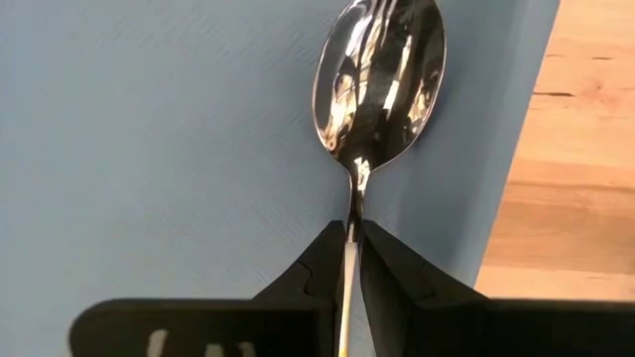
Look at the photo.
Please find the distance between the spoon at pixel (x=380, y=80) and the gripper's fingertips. 51 millimetres
